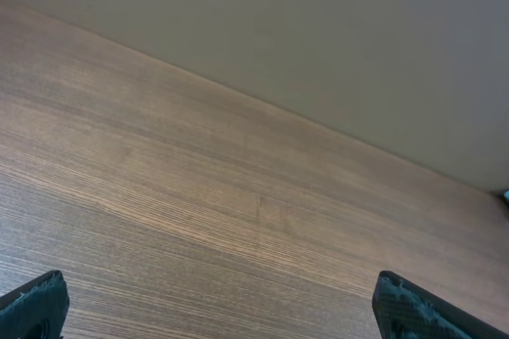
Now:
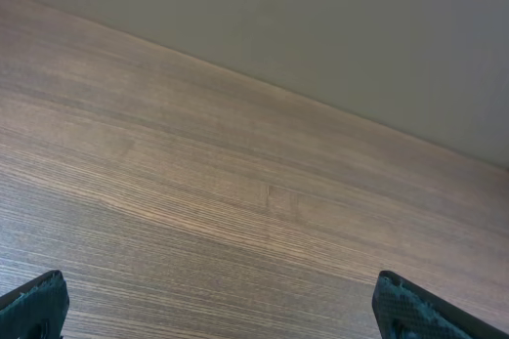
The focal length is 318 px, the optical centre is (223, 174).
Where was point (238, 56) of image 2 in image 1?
[234, 73]
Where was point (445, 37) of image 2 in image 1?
[428, 65]
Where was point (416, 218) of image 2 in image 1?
[399, 233]
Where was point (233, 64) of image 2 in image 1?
[229, 81]
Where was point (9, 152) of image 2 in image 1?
[10, 154]
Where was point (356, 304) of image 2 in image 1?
[340, 312]
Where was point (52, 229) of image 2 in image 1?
[50, 228]
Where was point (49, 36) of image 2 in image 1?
[52, 46]
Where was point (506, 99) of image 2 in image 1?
[484, 125]
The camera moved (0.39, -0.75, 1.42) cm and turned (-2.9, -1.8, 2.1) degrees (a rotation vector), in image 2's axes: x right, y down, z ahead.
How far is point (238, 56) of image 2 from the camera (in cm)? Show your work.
Same point in image 1: (234, 73)
Lens distortion: small
Without the rotation = (234, 73) rotated by (2.9, 1.8, -2.1) degrees = (240, 54)
Parallax in x = 240 - 238 = 2 px, too small to triangulate
Depth ~ 56.9 cm
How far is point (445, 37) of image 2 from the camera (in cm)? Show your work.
Same point in image 1: (428, 65)
Lens distortion: small
Without the rotation = (428, 65) rotated by (2.9, 1.8, -2.1) degrees = (442, 36)
Parallax in x = 442 - 445 = -3 px, too small to triangulate
Depth ~ 50.6 cm
